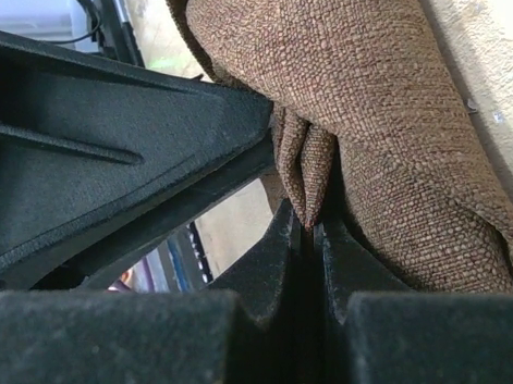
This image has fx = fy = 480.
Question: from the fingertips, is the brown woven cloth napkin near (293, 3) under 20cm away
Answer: yes

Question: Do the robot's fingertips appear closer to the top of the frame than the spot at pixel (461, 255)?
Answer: yes

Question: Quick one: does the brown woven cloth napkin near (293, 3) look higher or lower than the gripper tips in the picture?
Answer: higher

